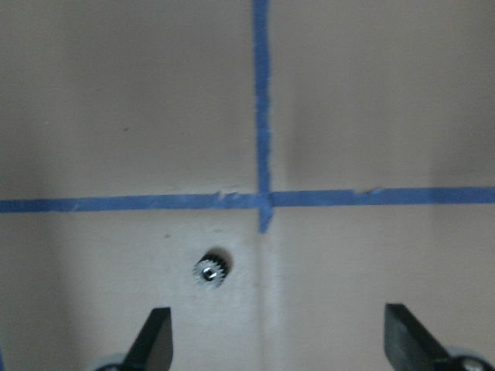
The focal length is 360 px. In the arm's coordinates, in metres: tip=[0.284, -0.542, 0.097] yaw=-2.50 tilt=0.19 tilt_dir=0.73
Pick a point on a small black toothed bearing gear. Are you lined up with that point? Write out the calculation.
Small black toothed bearing gear: pixel (210, 270)
Where the gripper would land: (291, 248)
Error right in the picture ≈ -0.061 m
Error up in the picture ≈ -0.020 m
Picture right, in the arm's axes = (cos(yaw), sin(yaw)) = (cos(-2.50), sin(-2.50)) = (-0.801, -0.598)
Picture up, in the arm's axes = (-sin(yaw), cos(yaw)) = (0.598, -0.801)
Move = error right × picture right + error up × picture up = -0.061 × (-0.801, -0.598) + (-0.020) × (0.598, -0.801) = (0.037, 0.052) m
Goal = tip + move = (0.284, -0.542) + (0.037, 0.052) = (0.321, -0.490) m
Length of the move = √(0.037² + 0.052²) = 0.064 m
Lined up (within 0.02 m)? 0.064 ≥ 0.02, so no
